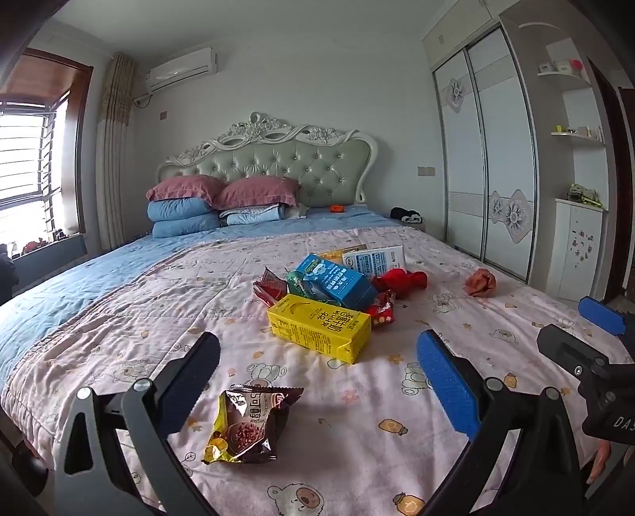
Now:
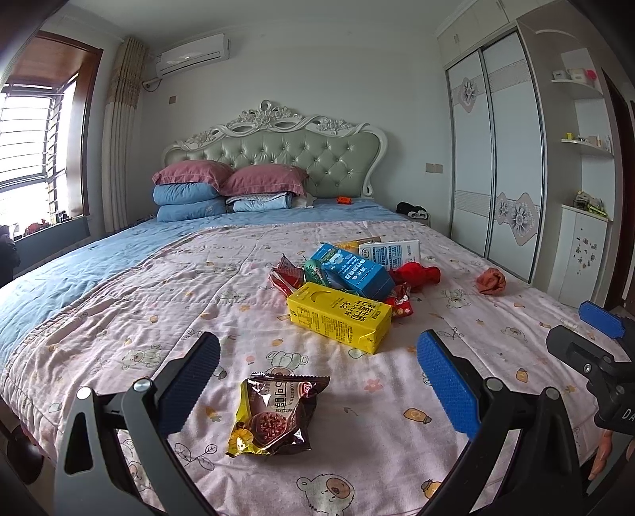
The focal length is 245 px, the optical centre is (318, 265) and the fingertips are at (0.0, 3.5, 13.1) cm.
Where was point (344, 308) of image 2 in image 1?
[321, 319]
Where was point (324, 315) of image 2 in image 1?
[301, 327]
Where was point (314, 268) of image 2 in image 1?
[296, 280]
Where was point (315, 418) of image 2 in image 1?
[288, 428]
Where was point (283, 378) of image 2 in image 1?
[259, 389]
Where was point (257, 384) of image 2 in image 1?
[234, 396]
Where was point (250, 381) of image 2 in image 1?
[228, 393]
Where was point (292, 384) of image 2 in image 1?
[266, 395]
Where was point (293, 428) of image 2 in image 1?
[261, 438]
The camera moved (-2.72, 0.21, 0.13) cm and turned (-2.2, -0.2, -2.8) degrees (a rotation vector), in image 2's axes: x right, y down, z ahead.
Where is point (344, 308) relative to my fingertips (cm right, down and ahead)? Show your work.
Match in image 1: (321, 319)
Lens distortion: small
Corrected for the turn = (321, 319) rotated by (2.2, 0.2, 2.8) degrees = (319, 309)
Shift in x = 319 - 344 = -25 px
Pixels from centre = 319 - 318 = 1 px
Depth = (focal length × move right - pixels from centre × move ahead) / shift = (245 × (-2.72) - 1 × 0.13) / (-25) = (-666.4 - 0.13) / (-25) = -666.53 / (-25) = 26.7 cm
Right of the camera = (x - centre x) × depth / focal length = (344 - 318) × 26.7 / 245 = 2.8 cm
Down from the camera = (y - centre y) × depth / focal length = (308 - 265) × 26.7 / 245 = 4.7 cm
From the fingertips = (right, down, depth) - fingertips = (2.8, 4.7, 26.7) - (0.0, 3.5, 13.1) = (2.8, 1.2, 13.6) cm
Would the fingertips close on that exact spot? no
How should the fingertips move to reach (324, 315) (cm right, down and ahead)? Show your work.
Match in image 1: (301, 327)
Lens distortion: small
Corrected for the turn = (301, 327) rotated by (2.2, 0.2, 2.8) degrees = (299, 316)
Shift in x = 299 - 324 = -25 px
Pixels from centre = 299 - 318 = -19 px
Depth = (focal length × move right - pixels from centre × move ahead) / shift = (245 × (-2.72) - (-19) × 0.13) / (-25) = (-666.4 - (-2.47)) / (-25) = -663.93 / (-25) = 26.6 cm
Right of the camera = (x - centre x) × depth / focal length = (324 - 318) × 26.6 / 245 = 0.7 cm
Down from the camera = (y - centre y) × depth / focal length = (315 - 265) × 26.6 / 245 = 5.4 cm
From the fingertips = (right, down, depth) - fingertips = (0.7, 5.4, 26.6) - (0.0, 3.5, 13.1) = (0.7, 1.9, 13.5) cm
Would the fingertips close on that exact spot? no
